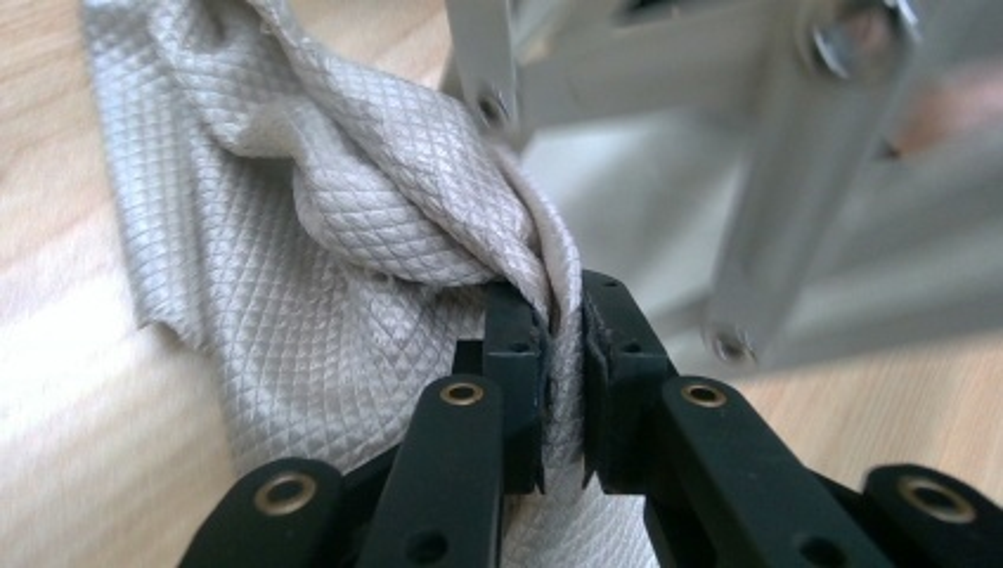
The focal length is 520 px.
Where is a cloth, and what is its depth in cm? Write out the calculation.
Location: (325, 207)
Edge pixels: (176, 328), (567, 232)
Size in pixels = √((567 − 176)² + (328 − 232)²) = 403 px
Physical size ≈ 7.3 cm
Distance from the camera = focal length × physical size / size in pixels = 520 × 7.3 / 403 = 9.4 cm
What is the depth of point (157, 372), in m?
0.107
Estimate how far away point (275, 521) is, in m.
0.053
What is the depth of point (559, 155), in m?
0.155
